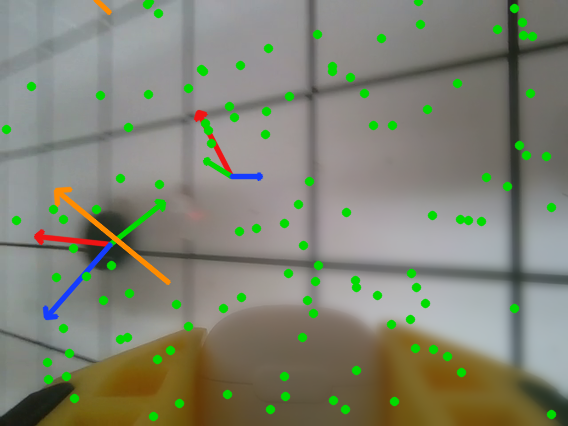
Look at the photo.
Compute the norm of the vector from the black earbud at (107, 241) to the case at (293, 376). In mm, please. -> 241
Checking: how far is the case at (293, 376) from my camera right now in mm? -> 77
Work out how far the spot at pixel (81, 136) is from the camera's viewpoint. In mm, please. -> 322
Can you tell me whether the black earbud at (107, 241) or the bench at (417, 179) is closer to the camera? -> bench
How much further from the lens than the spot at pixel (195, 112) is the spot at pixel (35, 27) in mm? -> 113
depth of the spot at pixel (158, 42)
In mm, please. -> 271
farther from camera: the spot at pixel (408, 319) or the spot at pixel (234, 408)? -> spot at pixel (408, 319)
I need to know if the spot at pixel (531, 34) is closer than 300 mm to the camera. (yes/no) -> yes
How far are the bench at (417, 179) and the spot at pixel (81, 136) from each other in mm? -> 298
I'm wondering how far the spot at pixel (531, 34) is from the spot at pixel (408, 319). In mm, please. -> 142
